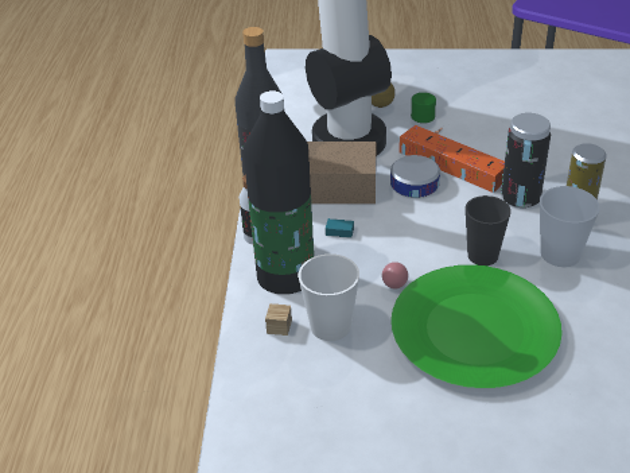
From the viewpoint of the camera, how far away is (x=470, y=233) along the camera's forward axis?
129.3cm

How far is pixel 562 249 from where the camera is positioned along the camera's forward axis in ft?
4.220

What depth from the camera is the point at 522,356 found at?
1168mm

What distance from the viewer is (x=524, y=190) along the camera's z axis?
4.588ft

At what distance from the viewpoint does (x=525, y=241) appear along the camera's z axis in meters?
1.363

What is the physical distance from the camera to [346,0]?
1386mm

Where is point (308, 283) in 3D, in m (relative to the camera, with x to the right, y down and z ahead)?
(-0.008, 0.065, 1.214)

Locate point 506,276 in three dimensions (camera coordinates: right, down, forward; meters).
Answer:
(0.287, 0.061, 1.282)

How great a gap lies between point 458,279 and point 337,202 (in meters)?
0.272

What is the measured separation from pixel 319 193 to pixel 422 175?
6.87 inches

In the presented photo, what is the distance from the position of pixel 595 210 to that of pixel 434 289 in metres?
0.272

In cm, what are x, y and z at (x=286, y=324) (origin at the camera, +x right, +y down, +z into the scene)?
(-3.9, 12.1, 121.7)

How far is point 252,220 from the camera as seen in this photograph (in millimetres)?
1235

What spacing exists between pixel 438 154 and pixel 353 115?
16.3 centimetres

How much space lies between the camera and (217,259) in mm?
2390

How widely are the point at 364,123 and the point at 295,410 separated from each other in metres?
0.593

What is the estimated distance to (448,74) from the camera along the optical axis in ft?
5.827
